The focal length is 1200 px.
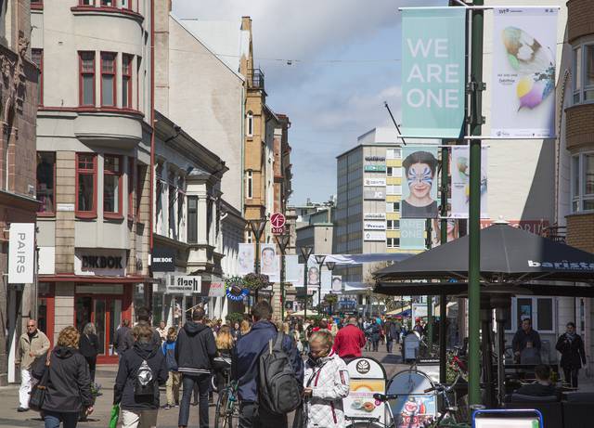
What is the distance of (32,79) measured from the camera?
30.2 meters

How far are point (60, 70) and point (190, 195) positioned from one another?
15.9 metres

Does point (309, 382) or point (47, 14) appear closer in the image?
point (309, 382)

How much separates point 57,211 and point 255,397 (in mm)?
29237

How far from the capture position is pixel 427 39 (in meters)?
10.4

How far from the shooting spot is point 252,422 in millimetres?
11750

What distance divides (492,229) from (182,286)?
2987 centimetres

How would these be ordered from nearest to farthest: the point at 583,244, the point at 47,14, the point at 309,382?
1. the point at 309,382
2. the point at 583,244
3. the point at 47,14

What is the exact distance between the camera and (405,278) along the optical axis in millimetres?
14180

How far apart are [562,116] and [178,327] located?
19.6 m

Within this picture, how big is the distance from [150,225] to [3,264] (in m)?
17.1

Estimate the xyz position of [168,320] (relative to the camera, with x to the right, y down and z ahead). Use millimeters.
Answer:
(-5487, 4556, 51031)

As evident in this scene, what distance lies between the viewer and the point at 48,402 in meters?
13.0

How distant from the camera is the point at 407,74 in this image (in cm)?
1050

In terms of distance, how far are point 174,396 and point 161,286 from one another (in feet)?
74.4

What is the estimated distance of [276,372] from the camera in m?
11.2

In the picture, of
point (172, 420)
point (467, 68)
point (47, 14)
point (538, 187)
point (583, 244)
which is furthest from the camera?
point (538, 187)

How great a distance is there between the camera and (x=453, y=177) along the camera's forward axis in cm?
2339

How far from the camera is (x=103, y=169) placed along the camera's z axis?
4084 cm

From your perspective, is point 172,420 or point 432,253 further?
point 172,420

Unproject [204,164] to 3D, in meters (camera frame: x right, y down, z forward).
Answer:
(-4.55, -2.43, 58.97)

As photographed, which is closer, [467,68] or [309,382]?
[467,68]

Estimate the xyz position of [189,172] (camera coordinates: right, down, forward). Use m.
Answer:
(-4.94, -1.93, 55.12)
